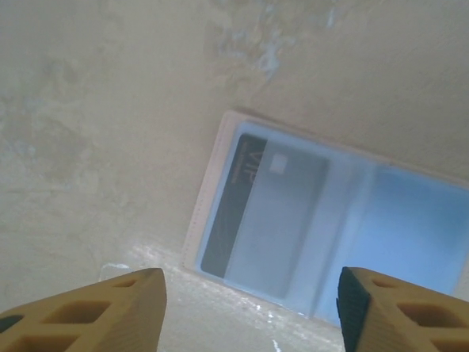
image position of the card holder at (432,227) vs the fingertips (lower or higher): higher
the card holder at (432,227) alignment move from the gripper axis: right: 10.0 cm and down: 3.4 cm
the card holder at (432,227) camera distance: 17.3 cm
